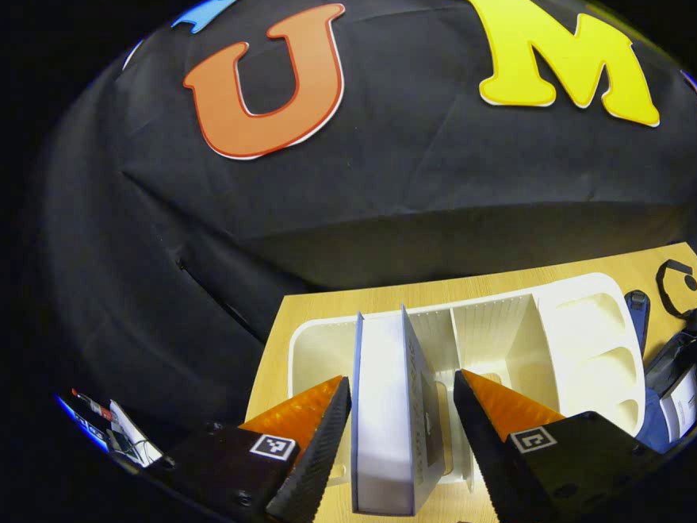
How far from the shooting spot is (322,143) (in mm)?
320

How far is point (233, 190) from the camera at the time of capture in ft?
1.306

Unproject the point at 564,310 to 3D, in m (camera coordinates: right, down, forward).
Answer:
(0.196, 0.052, 0.164)

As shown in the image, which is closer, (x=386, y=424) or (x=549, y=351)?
(x=386, y=424)

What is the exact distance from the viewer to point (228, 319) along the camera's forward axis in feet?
2.142

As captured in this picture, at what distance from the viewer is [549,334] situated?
0.159 meters

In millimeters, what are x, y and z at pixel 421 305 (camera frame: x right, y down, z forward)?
(134, 94, 446)

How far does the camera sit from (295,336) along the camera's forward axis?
245mm

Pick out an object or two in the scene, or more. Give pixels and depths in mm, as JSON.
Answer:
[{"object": "white bookshelf", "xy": [578, 329], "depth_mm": 149}, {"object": "upright book", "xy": [384, 409], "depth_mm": 117}]

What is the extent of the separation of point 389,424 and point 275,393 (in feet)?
1.176

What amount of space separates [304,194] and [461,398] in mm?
367

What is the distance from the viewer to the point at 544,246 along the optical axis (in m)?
0.344

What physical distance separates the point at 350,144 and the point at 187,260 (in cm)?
49.4

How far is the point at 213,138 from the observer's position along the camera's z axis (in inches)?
13.03

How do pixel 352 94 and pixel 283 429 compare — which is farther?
pixel 352 94

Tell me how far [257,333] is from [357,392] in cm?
69.4

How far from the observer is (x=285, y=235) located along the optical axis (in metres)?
0.451
